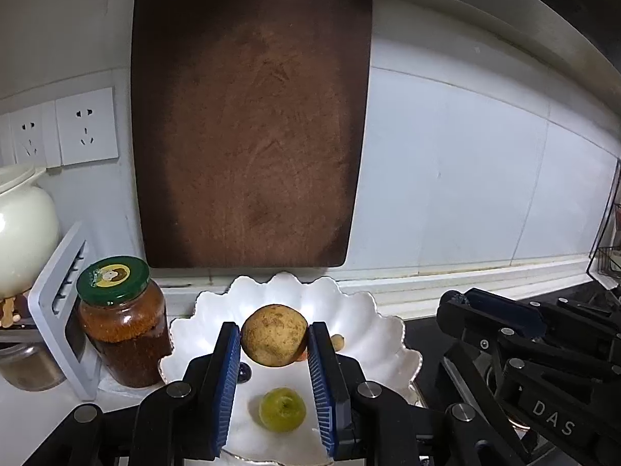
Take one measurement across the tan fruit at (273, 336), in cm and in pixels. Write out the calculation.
Actual size: about 2.5 cm
Opposite edges: (271, 366), (276, 304)
Apparent size = sqrt((276 - 271)^2 + (366 - 304)^2) = 62 px
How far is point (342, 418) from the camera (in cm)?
6.8
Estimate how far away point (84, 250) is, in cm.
36.2
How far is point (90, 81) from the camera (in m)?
0.291
